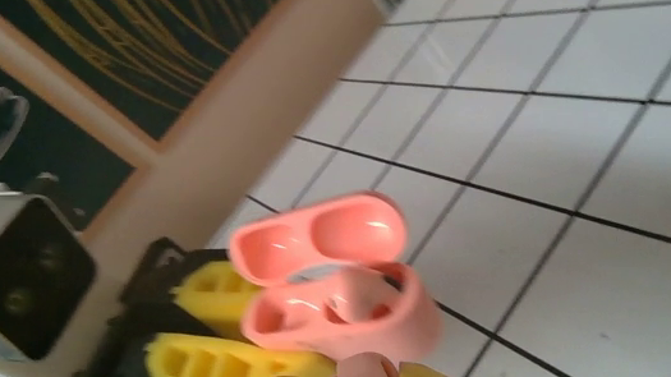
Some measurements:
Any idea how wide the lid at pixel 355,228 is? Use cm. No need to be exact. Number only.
2
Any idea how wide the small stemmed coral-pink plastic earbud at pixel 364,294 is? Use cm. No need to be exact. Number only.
2
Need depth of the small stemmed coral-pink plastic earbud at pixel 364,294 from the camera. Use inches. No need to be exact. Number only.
5
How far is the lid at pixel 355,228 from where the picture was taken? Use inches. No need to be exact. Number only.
6
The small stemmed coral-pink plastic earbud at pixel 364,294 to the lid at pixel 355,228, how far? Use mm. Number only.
21
